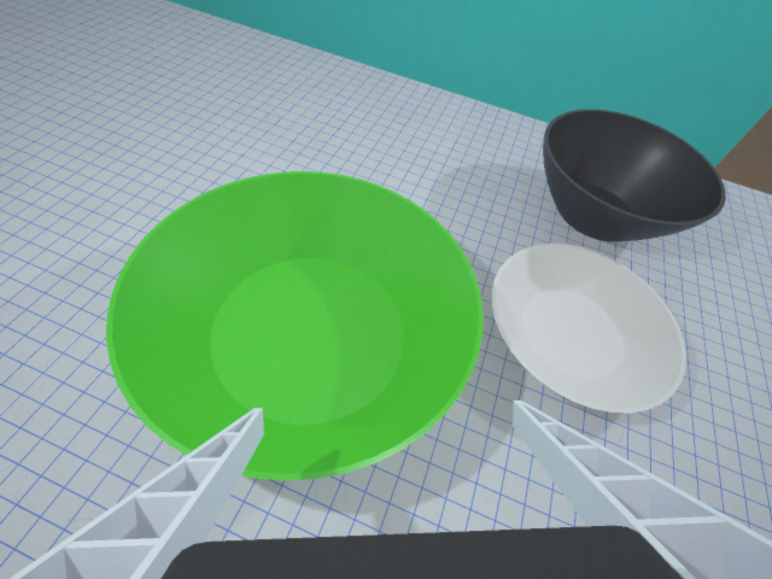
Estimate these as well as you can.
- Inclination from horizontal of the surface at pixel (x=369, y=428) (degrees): 53 degrees
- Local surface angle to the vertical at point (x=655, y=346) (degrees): 50 degrees
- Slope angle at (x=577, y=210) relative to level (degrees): 59 degrees
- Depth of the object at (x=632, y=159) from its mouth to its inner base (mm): 59 millimetres
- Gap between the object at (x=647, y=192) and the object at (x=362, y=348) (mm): 123 millimetres
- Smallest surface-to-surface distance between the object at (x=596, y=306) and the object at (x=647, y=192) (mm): 22 millimetres
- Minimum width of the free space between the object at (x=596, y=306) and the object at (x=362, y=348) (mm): 38 millimetres
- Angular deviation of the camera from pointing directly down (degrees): 36 degrees
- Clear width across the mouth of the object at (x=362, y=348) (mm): 204 millimetres
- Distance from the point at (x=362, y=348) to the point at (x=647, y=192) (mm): 331 millimetres
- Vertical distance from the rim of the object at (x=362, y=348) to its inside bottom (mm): 51 millimetres
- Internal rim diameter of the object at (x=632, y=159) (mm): 150 millimetres
